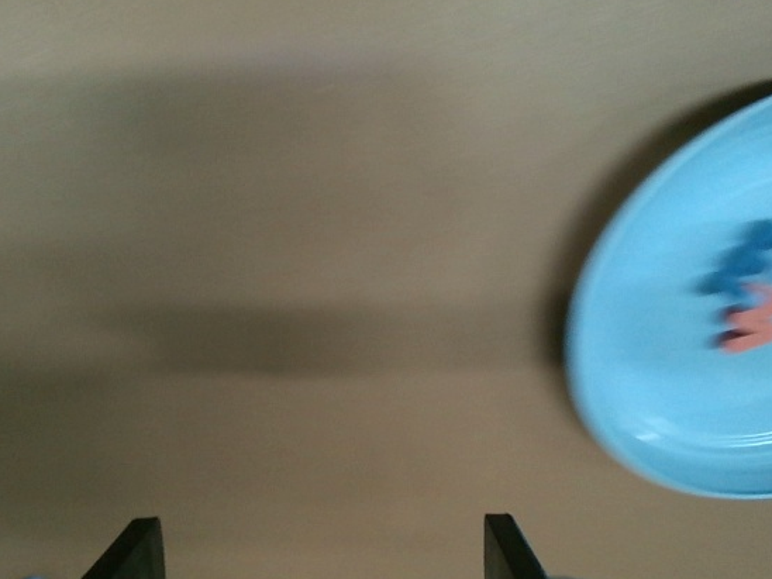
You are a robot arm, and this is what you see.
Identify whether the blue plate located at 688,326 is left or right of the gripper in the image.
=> Right, I think.
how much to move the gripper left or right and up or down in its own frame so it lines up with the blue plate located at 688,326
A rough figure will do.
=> You'd move 7in right and 2in up.
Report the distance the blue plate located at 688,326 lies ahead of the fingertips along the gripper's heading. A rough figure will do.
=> It's 4in.
